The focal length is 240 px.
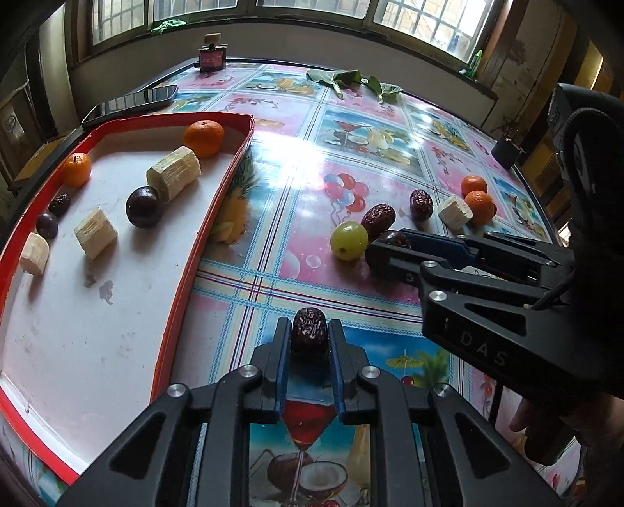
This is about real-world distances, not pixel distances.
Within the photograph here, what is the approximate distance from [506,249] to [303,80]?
0.426 meters

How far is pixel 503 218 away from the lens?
0.237m

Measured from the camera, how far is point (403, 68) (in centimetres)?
79.9

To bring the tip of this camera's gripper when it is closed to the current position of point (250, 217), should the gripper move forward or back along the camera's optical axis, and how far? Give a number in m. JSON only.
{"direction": "forward", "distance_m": 0.032}

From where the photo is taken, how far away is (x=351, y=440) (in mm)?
101

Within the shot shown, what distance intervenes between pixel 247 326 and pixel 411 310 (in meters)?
0.103

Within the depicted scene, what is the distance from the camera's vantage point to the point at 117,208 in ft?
0.469

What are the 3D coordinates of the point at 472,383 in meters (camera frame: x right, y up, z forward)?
(0.114, -0.084, 0.125)

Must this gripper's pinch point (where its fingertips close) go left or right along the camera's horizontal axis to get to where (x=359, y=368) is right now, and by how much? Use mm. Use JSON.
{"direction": "right", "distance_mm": 19}

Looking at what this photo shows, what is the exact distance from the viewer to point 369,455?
0.317 ft

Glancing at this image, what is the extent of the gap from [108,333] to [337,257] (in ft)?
0.507

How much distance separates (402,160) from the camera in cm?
24.0

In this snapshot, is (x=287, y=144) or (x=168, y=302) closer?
(x=168, y=302)

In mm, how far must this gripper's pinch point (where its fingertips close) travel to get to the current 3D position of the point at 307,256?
46

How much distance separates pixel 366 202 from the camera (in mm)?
190

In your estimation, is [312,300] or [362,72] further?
[362,72]

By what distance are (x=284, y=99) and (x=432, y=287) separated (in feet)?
1.056

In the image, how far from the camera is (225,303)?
12.9 centimetres

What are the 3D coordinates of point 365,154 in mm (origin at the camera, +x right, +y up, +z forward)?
(58, 114, 229)

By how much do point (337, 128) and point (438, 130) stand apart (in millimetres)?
224

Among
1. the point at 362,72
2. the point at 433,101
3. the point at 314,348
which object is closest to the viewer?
the point at 314,348

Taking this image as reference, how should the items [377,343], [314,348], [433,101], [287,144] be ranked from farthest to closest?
[433,101] > [287,144] > [377,343] > [314,348]

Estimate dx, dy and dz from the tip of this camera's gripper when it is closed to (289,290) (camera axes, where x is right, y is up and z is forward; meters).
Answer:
(-0.011, 0.019, 0.010)

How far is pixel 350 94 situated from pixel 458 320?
41.2cm

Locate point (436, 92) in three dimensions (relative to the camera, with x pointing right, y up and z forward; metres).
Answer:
(0.643, 0.869, 0.864)

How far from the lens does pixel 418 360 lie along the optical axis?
130 mm

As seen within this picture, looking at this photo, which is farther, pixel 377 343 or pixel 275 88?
pixel 275 88
